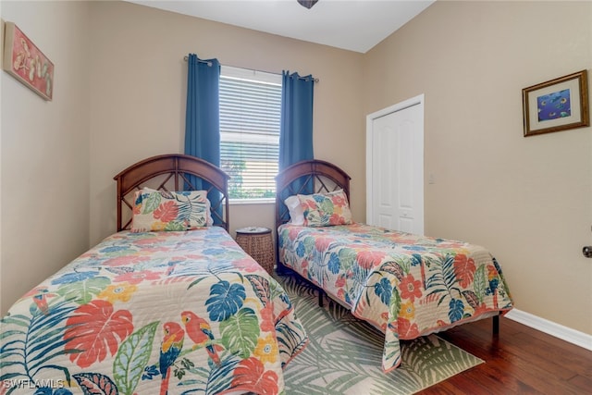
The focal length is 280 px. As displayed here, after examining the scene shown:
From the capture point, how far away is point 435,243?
2.04m

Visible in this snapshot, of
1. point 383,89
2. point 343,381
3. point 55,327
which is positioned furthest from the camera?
point 383,89

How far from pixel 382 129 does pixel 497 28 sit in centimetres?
151

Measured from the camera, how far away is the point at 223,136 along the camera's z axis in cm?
322

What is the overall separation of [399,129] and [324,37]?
1.49 metres

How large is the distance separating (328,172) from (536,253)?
2.19 m

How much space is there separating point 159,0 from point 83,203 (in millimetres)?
2161

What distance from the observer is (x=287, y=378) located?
1474mm

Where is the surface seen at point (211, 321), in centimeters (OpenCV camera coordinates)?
(-35, 51, 113)

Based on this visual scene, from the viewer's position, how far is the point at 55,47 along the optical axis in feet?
6.50

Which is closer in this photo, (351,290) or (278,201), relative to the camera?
(351,290)

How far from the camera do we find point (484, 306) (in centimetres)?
177

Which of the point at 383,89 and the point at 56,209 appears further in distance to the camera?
the point at 383,89

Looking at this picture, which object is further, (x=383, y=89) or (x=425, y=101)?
(x=383, y=89)

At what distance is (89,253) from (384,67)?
361 centimetres

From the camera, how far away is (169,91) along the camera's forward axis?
2971 mm

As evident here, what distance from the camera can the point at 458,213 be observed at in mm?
2623

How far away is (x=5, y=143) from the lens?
4.63 feet

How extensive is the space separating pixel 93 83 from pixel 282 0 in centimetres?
204

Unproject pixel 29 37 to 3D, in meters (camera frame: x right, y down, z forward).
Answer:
(-1.56, -0.93, 1.61)

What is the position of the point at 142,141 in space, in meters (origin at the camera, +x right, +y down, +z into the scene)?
(-1.59, -0.59, 2.88)

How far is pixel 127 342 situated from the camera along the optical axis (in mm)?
1020

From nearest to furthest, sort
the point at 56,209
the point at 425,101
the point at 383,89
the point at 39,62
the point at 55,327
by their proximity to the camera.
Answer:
the point at 55,327
the point at 39,62
the point at 56,209
the point at 425,101
the point at 383,89
